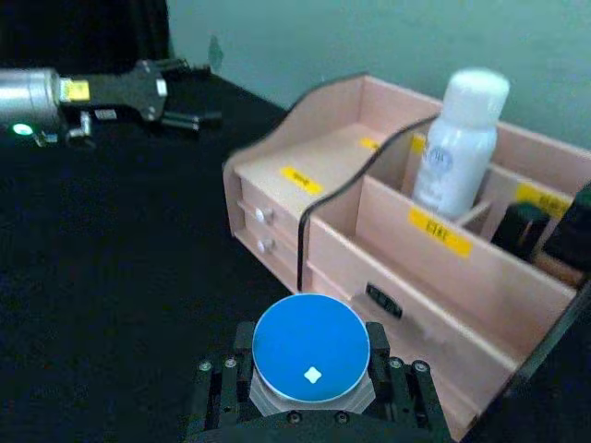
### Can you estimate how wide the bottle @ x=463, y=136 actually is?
around 4.3 cm

